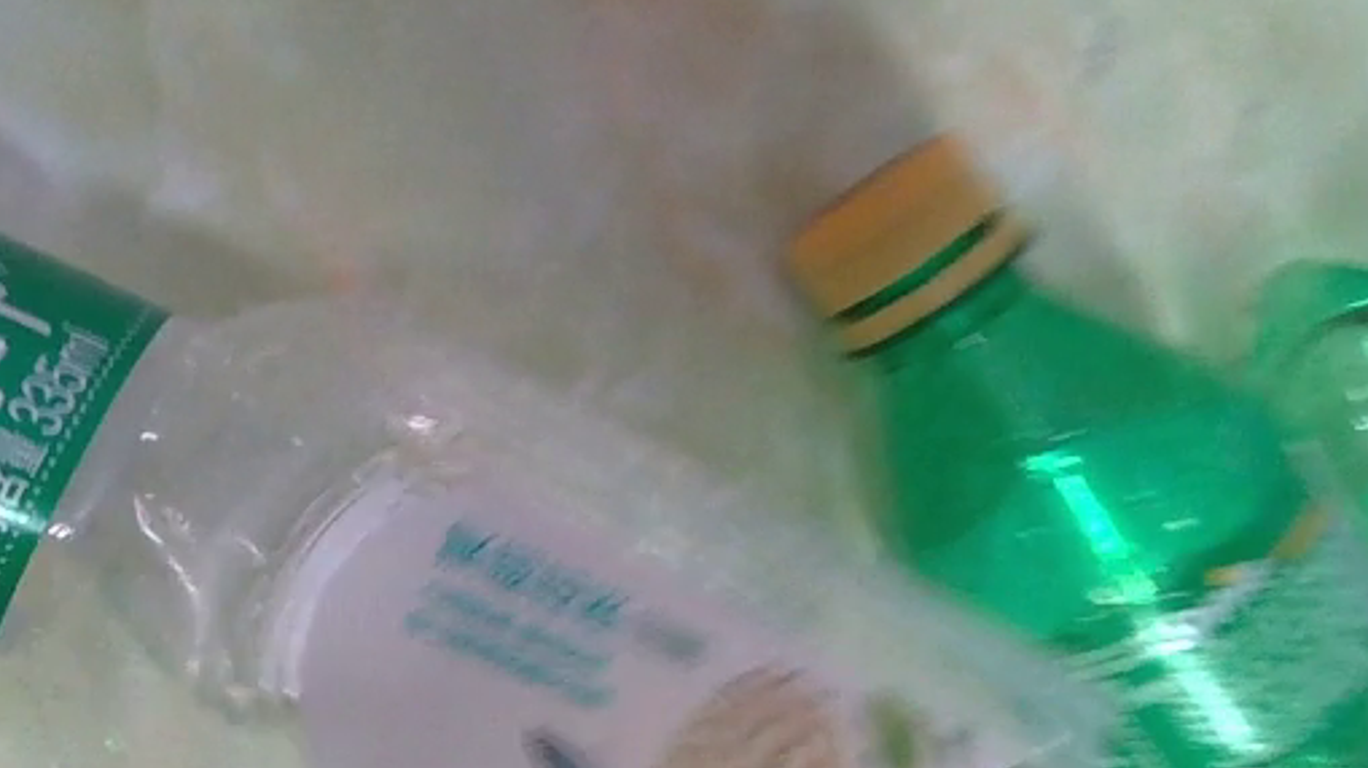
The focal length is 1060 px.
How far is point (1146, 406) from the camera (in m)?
0.146
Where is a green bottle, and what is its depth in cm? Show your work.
Position in the image: (1087, 482)
Edges: (1009, 619), (1274, 421)
Size in the image = sqrt((1274 - 1009)**2 + (619 - 421)**2) = 331 px
Physical size ~ 4.6 cm
Distance = focal length * physical size / size in the image = 1060 * 4.6 / 331 = 14.7 cm
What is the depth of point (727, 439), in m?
0.169
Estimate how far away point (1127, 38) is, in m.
0.197
